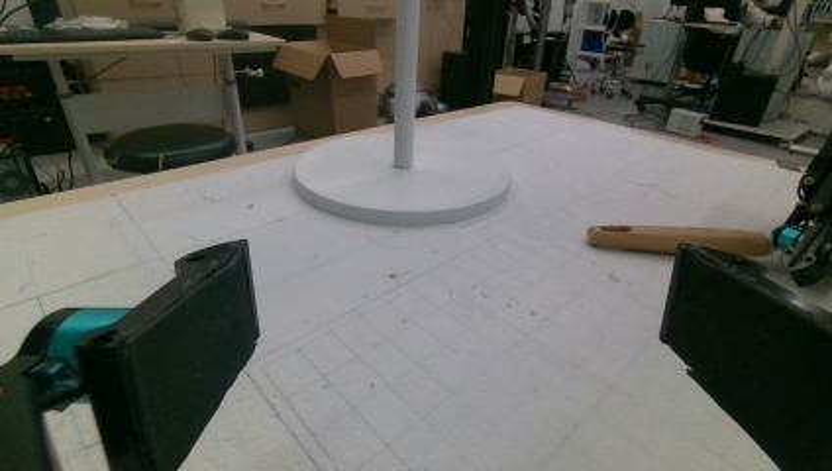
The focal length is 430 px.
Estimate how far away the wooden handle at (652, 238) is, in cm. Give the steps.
Real span ≈ 12.5 cm
Edges: (589, 237), (769, 241)
Apparent span = √((769 − 589)² + (241 − 237)²) = 180 px
Distance = focal length × real span ÷ apparent span = 430 × 12.5 ÷ 180 = 29.9 cm
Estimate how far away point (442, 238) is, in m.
0.33
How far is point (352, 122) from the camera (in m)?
2.30
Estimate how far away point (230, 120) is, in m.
1.85
